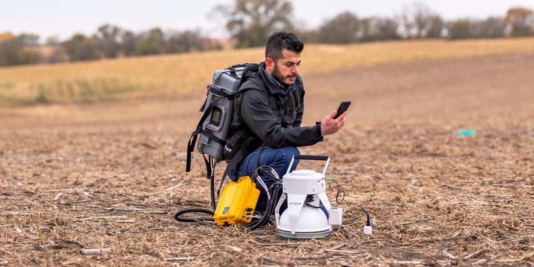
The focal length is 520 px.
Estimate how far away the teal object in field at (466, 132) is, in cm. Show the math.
Edges: (457, 133), (476, 132)
Actual size ≈ 37.7 cm
Size in pixels = √((476 − 457)² + (133 − 132)²) = 19 px
Depth = focal length × actual size / size in pixels = 520 × 37.7 / 19 = 1031.8 cm
